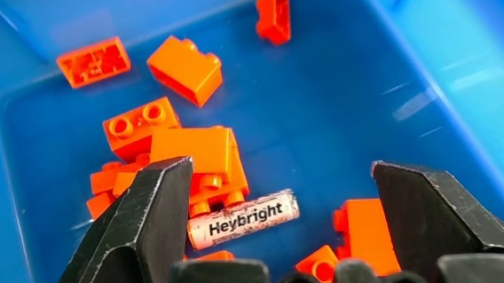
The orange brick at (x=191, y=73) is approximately 2.2 cm in width.
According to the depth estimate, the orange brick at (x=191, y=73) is 16.4 cm from the camera.
